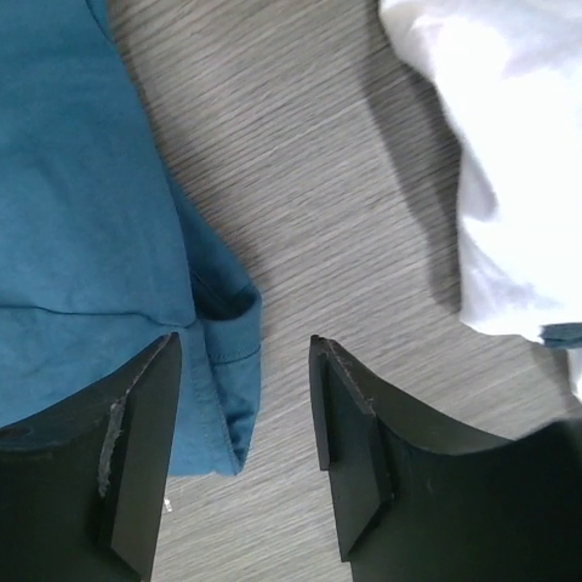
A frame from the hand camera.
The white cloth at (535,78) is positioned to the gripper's right.
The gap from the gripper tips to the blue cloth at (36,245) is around 3.7 in.
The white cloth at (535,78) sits 4.9 in from the camera.
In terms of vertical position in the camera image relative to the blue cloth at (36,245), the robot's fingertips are further down.
